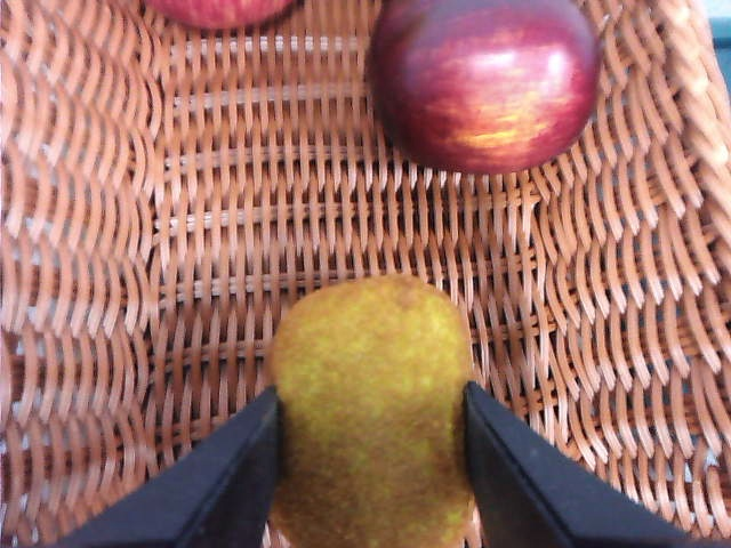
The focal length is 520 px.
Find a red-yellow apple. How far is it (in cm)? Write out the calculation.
Pixel: (487, 79)
Edges: (371, 87), (597, 87)
Size in pixels = 597 - 371 = 226 px
True size: about 6.4 cm
Distance = focal length * true size / size in pixels = 520 * 6.4 / 226 = 14.7 cm
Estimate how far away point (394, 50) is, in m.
0.15
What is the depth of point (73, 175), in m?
0.14
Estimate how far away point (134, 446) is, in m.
0.15
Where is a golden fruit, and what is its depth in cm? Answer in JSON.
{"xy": [372, 399], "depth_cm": 10.8}
